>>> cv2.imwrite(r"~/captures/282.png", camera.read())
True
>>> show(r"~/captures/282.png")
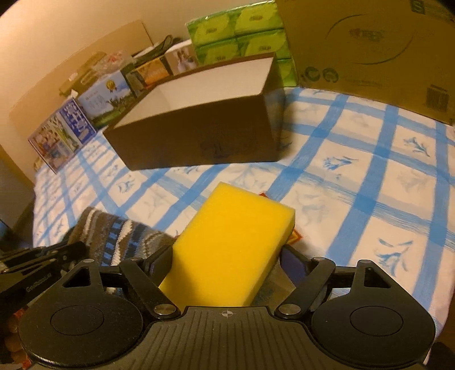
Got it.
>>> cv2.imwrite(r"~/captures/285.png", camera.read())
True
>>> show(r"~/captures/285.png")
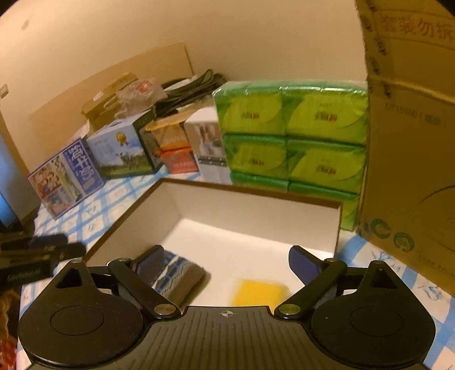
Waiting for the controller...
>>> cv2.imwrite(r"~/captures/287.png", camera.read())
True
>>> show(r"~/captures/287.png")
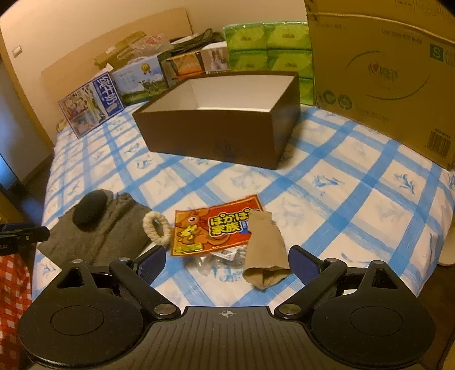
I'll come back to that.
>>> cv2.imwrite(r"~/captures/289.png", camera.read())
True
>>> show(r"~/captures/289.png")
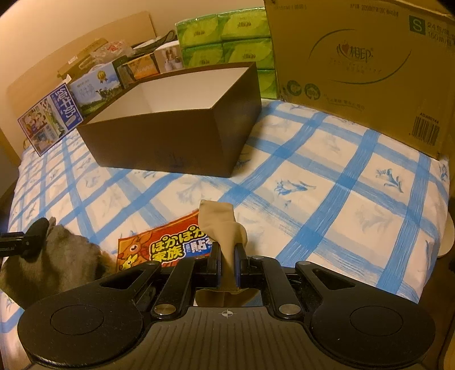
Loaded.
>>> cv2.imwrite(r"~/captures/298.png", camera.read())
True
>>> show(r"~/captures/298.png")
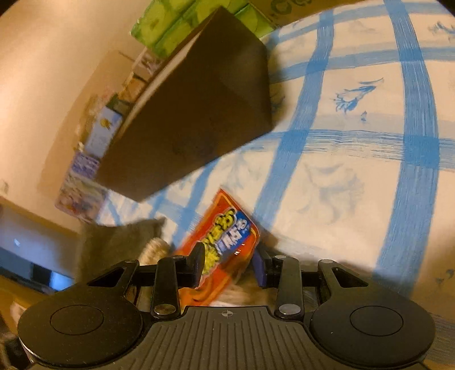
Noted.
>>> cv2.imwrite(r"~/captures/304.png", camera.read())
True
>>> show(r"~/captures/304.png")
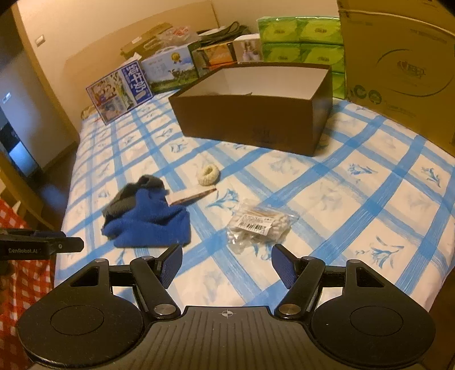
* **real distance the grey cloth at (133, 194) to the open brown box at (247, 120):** 25 cm
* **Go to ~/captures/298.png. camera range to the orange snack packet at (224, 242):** 17 cm
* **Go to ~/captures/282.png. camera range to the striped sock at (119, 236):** 22 cm
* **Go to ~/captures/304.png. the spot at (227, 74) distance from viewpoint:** 60 cm
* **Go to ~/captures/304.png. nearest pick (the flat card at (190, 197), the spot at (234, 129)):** the flat card at (190, 197)
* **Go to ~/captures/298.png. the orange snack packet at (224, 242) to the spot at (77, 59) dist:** 202 cm
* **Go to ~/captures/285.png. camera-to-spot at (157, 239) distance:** 43 cm
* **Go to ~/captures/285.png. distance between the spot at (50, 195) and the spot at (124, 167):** 35 cm
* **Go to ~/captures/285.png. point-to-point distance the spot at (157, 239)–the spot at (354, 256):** 38 cm
